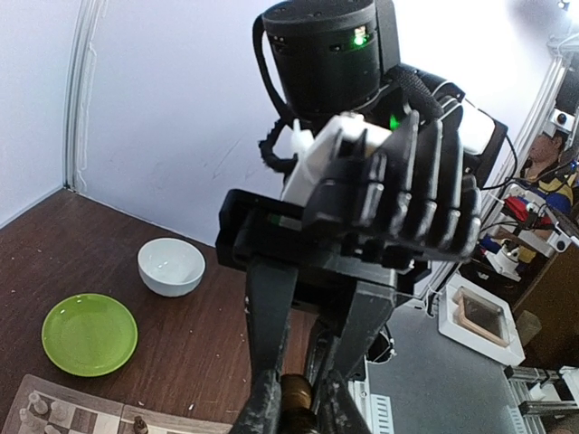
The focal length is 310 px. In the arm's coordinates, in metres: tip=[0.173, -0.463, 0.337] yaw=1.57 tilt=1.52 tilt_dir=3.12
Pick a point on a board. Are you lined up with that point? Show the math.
Board: pixel (91, 415)
Spot straight below the gripper: below the picture
Gap right in the picture ≈ -0.161 m
Gap up in the picture ≈ 0.064 m
Picture right, in the arm's axes = (cos(yaw), sin(yaw)) = (cos(1.57), sin(1.57)) = (0.001, 1.000)
Picture up, in the arm's axes = (-sin(yaw), cos(yaw)) = (-1.000, 0.001)
Move = gap right * picture right + gap up * picture up = -0.161 * (0.001, 1.000) + 0.064 * (-1.000, 0.001) = (-0.064, -0.161) m
Target = tip + move = (0.173, -0.463) + (-0.064, -0.161) = (0.109, -0.624) m
Length of the move = sqrt((-0.064)^2 + (-0.161)^2) = 0.173 m
Lined up (within 0.02 m)? 0.173 >= 0.02, so no
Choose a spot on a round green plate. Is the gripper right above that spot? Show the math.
Round green plate: pixel (89, 330)
Spot straight below the gripper: below the picture
Gap right in the picture ≈ -0.231 m
Gap up in the picture ≈ 0.192 m
Picture right, in the arm's axes = (cos(yaw), sin(yaw)) = (cos(1.57), sin(1.57)) = (0.001, 1.000)
Picture up, in the arm's axes = (-sin(yaw), cos(yaw)) = (-1.000, 0.001)
Move = gap right * picture right + gap up * picture up = -0.231 * (0.001, 1.000) + 0.192 * (-1.000, 0.001) = (-0.192, -0.231) m
Target = tip + move = (0.173, -0.463) + (-0.192, -0.231) = (-0.019, -0.694) m
Length of the move = sqrt((-0.192)^2 + (-0.231)^2) = 0.300 m
Lined up (within 0.02 m)? 0.300 >= 0.02, so no
